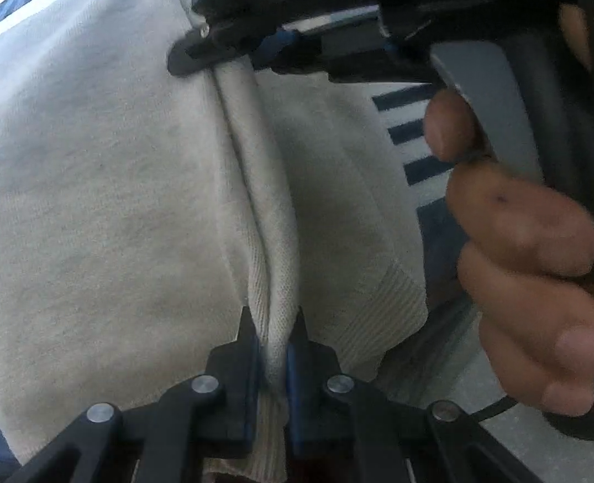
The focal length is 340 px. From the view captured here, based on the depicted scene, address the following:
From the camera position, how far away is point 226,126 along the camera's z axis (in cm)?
11.8

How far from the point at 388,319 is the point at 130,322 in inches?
4.16

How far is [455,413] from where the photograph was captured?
0.07 m

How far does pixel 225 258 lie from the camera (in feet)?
0.39

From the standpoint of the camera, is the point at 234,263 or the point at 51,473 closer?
the point at 51,473

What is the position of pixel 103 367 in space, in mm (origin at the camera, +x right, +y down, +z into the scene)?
(-72, 48, 107)

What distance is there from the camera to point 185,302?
117mm

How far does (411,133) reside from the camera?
19.8 cm

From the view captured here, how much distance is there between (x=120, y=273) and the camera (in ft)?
0.38

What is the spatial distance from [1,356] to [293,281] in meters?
0.13

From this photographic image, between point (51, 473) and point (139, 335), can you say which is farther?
point (139, 335)

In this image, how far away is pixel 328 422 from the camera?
0.234 ft

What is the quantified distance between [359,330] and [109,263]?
0.342ft

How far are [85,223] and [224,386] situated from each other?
3.63 inches

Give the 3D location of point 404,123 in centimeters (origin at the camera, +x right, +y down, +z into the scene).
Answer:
(6.9, -7.4, 19.9)

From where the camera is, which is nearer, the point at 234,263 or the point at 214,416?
the point at 214,416

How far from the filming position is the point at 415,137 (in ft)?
0.65

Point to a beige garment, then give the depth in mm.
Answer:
(84,201), 122 mm
